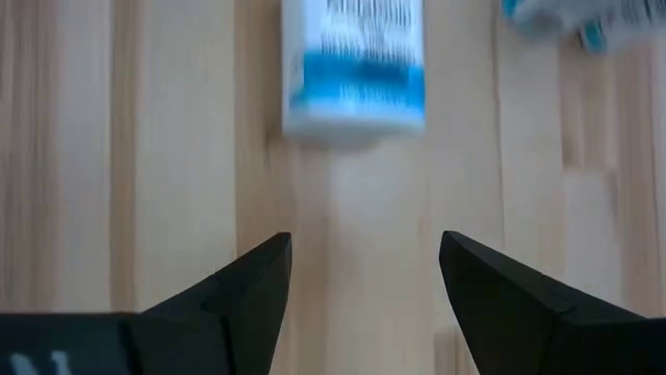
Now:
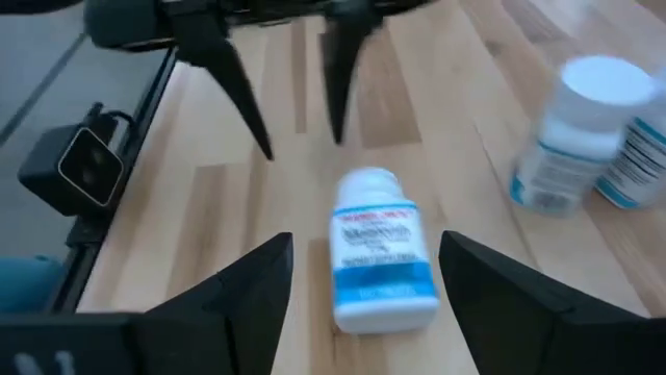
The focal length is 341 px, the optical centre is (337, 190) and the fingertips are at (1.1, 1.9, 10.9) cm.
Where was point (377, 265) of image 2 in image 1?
[365, 60]
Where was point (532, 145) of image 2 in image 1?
out of view
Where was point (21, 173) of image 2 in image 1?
out of view
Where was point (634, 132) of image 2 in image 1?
out of view
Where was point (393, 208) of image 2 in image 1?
out of view
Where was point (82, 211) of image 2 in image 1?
out of view
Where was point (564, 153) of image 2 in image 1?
out of view
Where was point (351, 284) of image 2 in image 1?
[325, 77]
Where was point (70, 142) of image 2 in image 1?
out of view
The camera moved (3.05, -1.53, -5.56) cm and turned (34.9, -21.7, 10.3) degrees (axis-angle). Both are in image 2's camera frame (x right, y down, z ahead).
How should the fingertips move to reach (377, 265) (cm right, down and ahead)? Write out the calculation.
In image 1: (365, 60)
Lens distortion: small
With the camera's turn undone = (365, 60) rotated by (-34.9, 21.7, -10.3) degrees = (499, 259)
Disparity in x = 499 − 377 = 122 px
Pixels from centre = 499 − 337 = 162 px
Depth = (focal length × move right − pixels from centre × move ahead) / disparity = (341 × 3.05 − 162 × (-5.56)) / 122 = (1040.05 − (-900.72)) / 122 = 1940.77 / 122 = 15.9 cm
Right of the camera = (x − centre x) × depth / focal length = (377 − 337) × 15.9 / 341 = 1.9 cm
Down from the camera = (y − centre y) × depth / focal length = (265 − 190) × 15.9 / 341 = 3.5 cm
Offset = (right, down, depth) − fingertips = (1.9, 3.5, 15.9) − (1.1, 1.9, 10.9) = (0.8, 1.6, 5.0) cm
Would closing now pinch that exact spot? no
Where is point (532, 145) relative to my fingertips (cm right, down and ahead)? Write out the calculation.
In image 1: out of view, so can't triangulate
Depth by eye ≈ 19.0 cm
Right of the camera = (x − centre x) × depth / focal length = (532 − 337) × 19.0 / 341 = 10.9 cm
Down from the camera = (y − centre y) × depth / focal length = (145 − 190) × 19.0 / 341 = -2.5 cm
Offset = (right, down, depth) − fingertips = (10.9, -2.5, 19.0) − (1.1, 1.9, 10.9) = (9.8, -4.4, 8.1) cm
Would closing now pinch that exact spot? no
